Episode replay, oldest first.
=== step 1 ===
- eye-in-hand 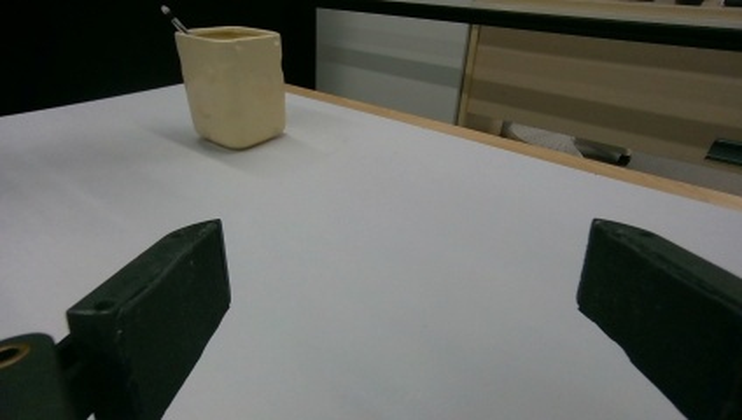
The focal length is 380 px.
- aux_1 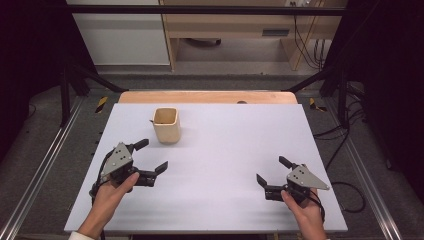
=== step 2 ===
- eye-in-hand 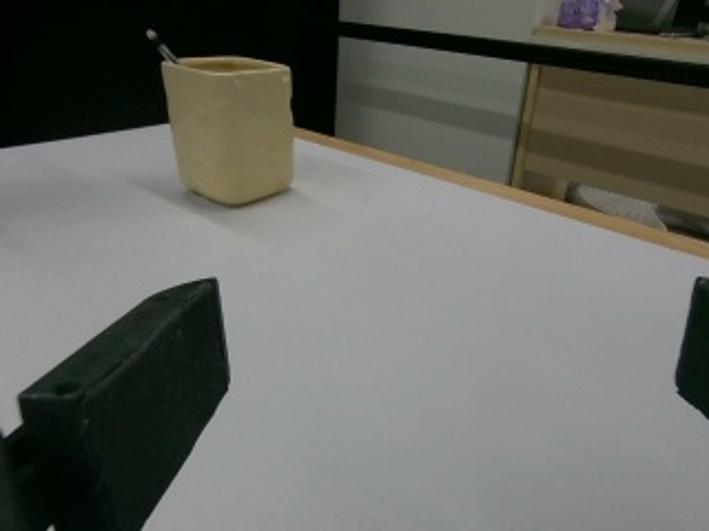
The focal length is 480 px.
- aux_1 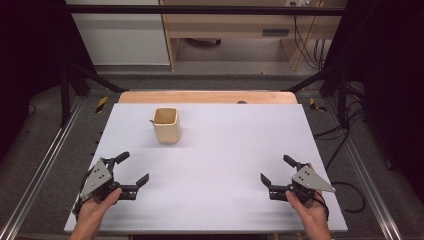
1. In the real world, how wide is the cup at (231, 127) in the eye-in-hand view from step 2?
Looks like 9.5 centimeters.
